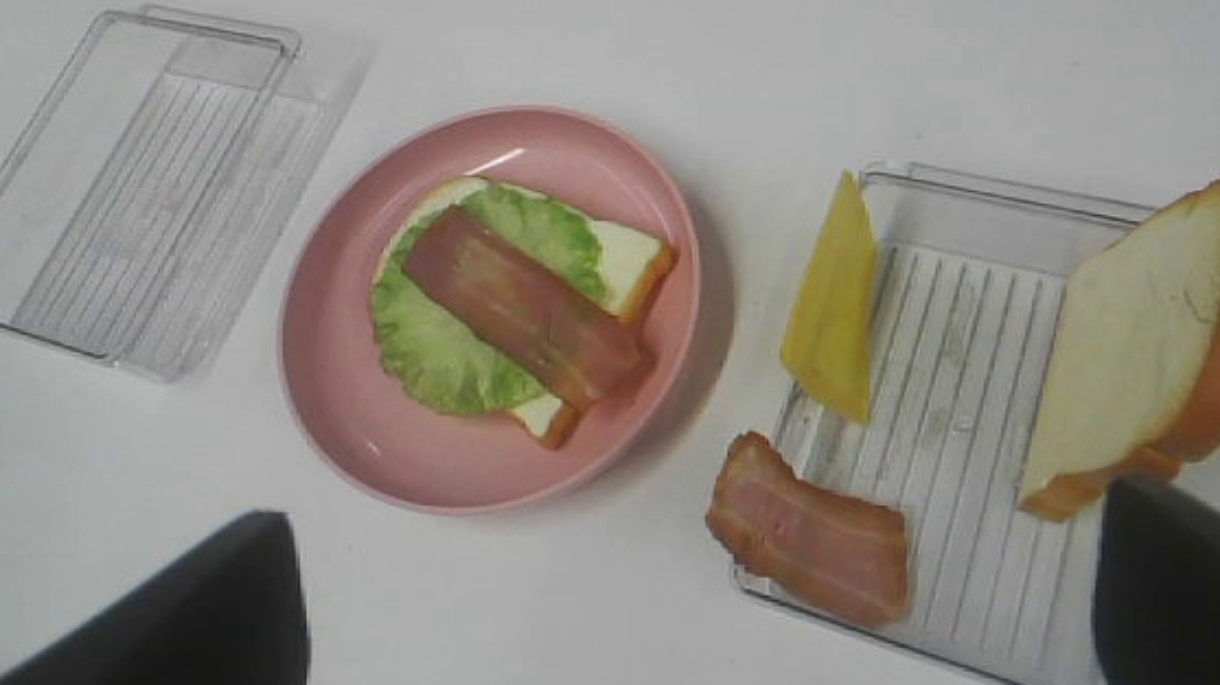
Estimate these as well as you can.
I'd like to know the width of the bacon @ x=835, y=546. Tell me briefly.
Best guess: 0.043 metres.
